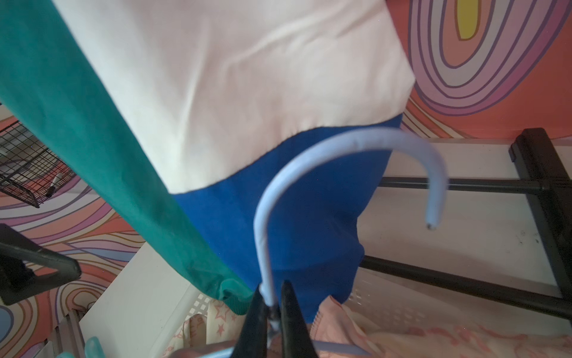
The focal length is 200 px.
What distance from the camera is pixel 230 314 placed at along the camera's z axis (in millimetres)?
273

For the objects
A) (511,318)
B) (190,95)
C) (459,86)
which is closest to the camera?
(190,95)

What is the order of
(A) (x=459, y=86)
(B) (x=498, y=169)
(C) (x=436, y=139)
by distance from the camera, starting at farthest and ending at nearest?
(C) (x=436, y=139)
(A) (x=459, y=86)
(B) (x=498, y=169)

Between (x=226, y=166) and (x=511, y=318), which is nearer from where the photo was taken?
(x=226, y=166)

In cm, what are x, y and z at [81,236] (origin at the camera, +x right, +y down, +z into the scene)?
(-55.7, 15.2, 57.0)

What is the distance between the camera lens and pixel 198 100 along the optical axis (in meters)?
0.069

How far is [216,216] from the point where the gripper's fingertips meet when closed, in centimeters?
4.5

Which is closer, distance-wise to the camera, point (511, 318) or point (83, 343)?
point (511, 318)

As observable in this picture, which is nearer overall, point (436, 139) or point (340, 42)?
point (340, 42)

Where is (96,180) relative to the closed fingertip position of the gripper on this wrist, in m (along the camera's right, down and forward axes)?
(-0.104, -0.050, 0.020)

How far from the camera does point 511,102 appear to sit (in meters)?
0.363

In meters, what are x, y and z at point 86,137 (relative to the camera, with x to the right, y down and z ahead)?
(-0.095, -0.019, 0.100)

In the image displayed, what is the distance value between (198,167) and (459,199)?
438 millimetres

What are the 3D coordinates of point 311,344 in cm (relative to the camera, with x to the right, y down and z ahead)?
(1.1, 4.7, 6.2)

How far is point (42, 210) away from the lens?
20.02 inches

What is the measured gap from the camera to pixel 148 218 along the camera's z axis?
141 millimetres

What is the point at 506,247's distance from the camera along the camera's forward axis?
0.282m

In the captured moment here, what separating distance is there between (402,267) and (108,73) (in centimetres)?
36.0

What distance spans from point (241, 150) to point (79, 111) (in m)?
0.078

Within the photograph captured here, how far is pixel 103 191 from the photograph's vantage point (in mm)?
122

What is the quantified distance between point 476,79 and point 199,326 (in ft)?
2.012

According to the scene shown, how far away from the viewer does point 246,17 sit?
0.068m

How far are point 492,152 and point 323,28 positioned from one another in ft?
1.629

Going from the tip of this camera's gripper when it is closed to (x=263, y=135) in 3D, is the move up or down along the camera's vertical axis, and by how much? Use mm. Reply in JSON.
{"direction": "up", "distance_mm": 67}

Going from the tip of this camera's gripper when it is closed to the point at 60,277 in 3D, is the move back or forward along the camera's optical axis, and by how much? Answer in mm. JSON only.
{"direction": "forward", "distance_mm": 88}

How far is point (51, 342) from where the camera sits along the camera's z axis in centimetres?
52.0

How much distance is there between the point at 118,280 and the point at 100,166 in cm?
64.5
